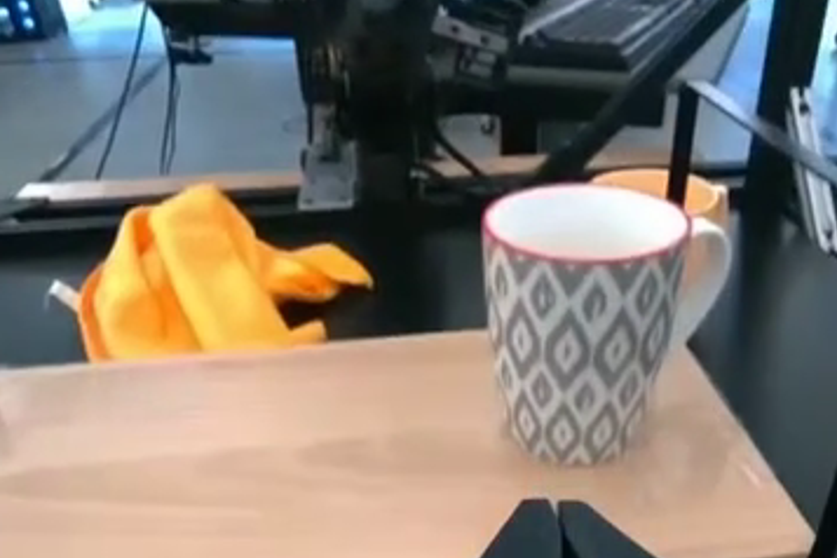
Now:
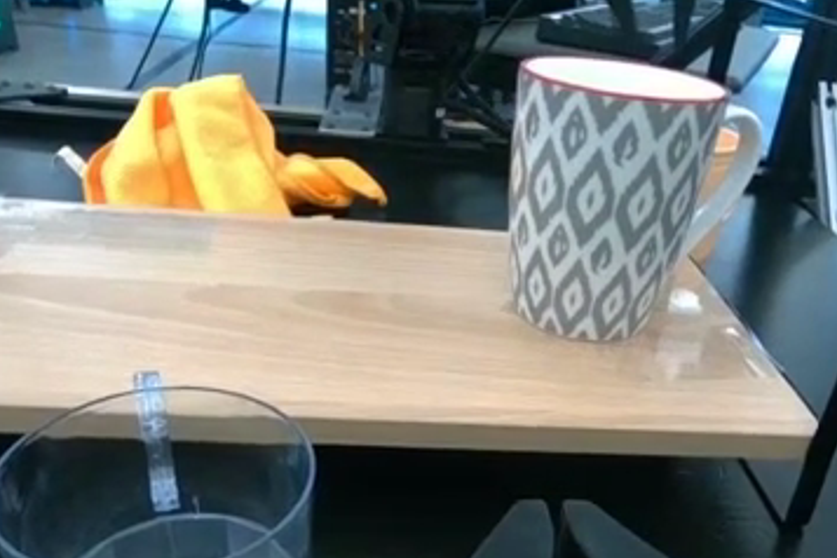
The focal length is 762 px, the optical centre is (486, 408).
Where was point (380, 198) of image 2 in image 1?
[367, 282]
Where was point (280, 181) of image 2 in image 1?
[267, 287]
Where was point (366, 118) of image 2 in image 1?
[343, 184]
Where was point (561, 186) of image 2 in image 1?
[537, 341]
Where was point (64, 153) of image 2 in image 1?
[56, 289]
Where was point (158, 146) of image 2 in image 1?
[144, 273]
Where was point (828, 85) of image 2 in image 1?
[800, 90]
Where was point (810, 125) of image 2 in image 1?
[786, 132]
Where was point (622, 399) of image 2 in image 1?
hidden
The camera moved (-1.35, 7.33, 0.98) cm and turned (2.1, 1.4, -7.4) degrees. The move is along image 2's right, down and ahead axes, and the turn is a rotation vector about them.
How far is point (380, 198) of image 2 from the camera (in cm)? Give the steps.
Same point in image 1: (367, 282)
Lens distortion: small
Corrected for the turn = (367, 282) rotated by (-2.1, -1.4, 7.4) degrees = (364, 295)
Disparity in y = 295 - 198 = 97 px
Pixels from centre = 295 - 408 = -113 px
Depth = (focal length × move down - pixels from centre × move ahead) / disparity = (762 × 7.33 - (-113) × 0.98) / 97 = (5585.46 - (-110.74)) / 97 = 5696.2 / 97 = 58.7 cm
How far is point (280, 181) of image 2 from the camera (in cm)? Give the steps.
Same point in image 1: (267, 287)
Lens distortion: small
Corrected for the turn = (267, 287) rotated by (-2.1, -1.4, 7.4) degrees = (264, 286)
Disparity in y = 286 - 181 = 105 px
Pixels from centre = 286 - 408 = -122 px
Depth = (focal length × move down - pixels from centre × move ahead) / disparity = (762 × 7.33 - (-122) × 0.98) / 105 = (5585.46 - (-119.56)) / 105 = 5705.02 / 105 = 54.3 cm
